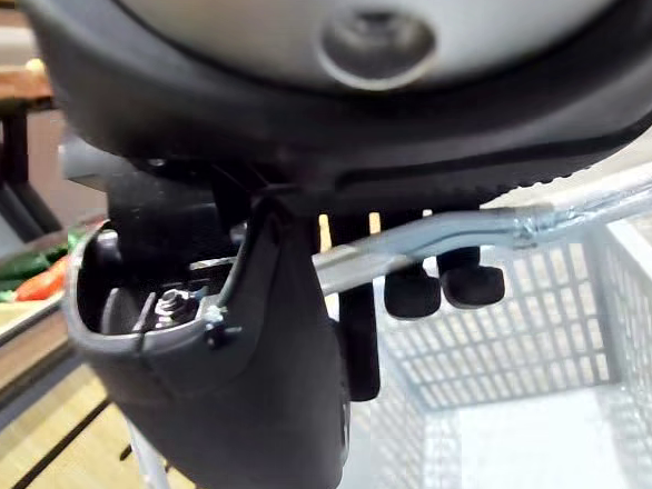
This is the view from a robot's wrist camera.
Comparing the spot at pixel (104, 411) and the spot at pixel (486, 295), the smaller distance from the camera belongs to the spot at pixel (486, 295).
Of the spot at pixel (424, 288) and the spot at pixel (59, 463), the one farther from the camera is the spot at pixel (59, 463).
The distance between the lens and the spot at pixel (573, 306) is 30 centimeters.
